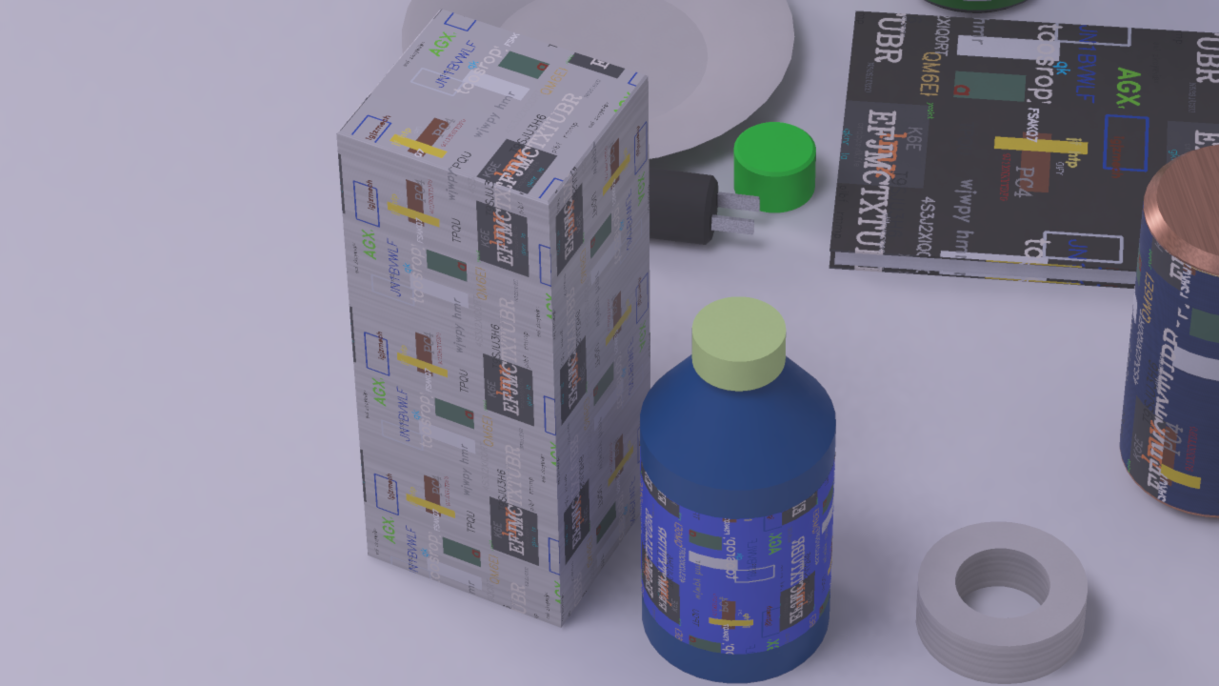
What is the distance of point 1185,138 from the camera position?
1628mm

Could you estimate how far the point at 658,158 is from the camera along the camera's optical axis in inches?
64.48

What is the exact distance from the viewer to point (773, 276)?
159.0 cm

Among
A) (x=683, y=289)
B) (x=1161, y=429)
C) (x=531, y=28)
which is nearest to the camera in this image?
(x=1161, y=429)

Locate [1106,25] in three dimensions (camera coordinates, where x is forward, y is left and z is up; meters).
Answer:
(1.691, -0.194, 0.124)

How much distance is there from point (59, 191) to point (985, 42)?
1.180 ft

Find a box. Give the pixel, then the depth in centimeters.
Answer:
(499, 311), 137.4 centimeters

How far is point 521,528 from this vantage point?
1.441m

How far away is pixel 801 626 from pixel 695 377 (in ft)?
0.347

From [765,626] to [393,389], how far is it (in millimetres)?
146

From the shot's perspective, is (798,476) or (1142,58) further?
(1142,58)

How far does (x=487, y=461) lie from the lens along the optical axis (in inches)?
56.16

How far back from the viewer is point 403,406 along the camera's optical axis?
4.687 ft

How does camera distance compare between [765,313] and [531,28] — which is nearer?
[765,313]

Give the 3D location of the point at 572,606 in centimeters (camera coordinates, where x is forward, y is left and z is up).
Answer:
(147.0, 1.2, -9.0)

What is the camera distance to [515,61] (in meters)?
1.379

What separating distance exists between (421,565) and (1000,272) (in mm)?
255

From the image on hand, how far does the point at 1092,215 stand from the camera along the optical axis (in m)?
1.598
